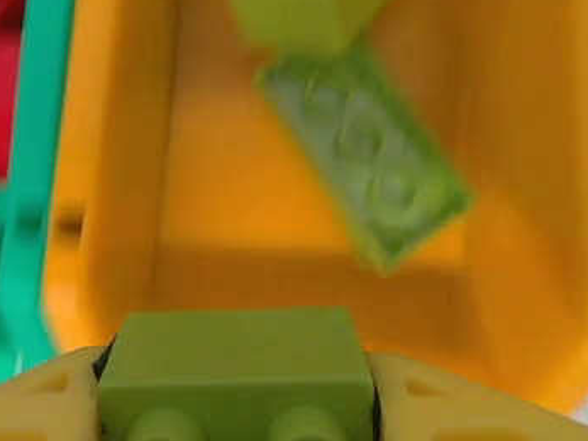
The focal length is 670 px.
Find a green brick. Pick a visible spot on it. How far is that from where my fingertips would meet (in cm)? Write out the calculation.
Where the fingertips would meet: pixel (242, 388), depth ≈ 9.3 cm
Green brick: pixel (397, 189), depth ≈ 18.2 cm
Ahead = object depth - fingertip depth = 18.2 - 9.3 = 8.9 cm
Right of the fingertips ≈ 4.3 cm
Down from the fingertips ≈ -2.1 cm
Distance = √(ahead² + right² + down²) = √(8.9² + 4.3² + (-2.1)²) = 10.1 cm
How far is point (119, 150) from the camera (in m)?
0.16
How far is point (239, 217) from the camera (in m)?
0.22
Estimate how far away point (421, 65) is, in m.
0.22
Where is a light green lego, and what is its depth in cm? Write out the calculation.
Position in the image: (234, 416)
Edges: (100, 422), (373, 422)
Size in the image = 373 - 100 = 273 px
Real size ≈ 3.0 cm
Depth = focal length × real size / size in the image = 670 × 3.0 / 273 = 7.4 cm
